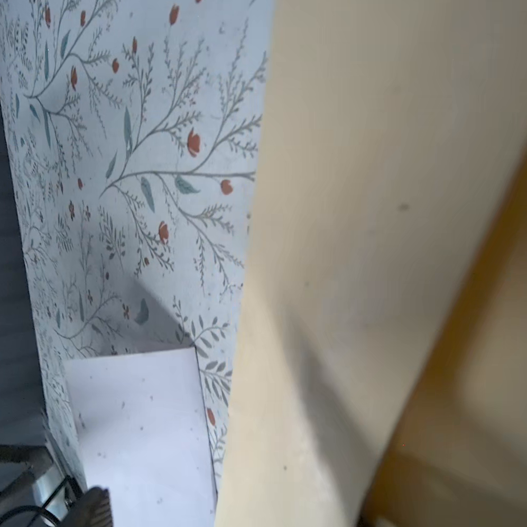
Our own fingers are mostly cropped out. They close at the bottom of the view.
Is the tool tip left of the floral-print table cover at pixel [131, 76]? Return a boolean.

False

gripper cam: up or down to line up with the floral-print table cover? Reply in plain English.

It has to go up to point at the floral-print table cover.

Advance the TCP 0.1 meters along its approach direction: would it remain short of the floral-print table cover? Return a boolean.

True

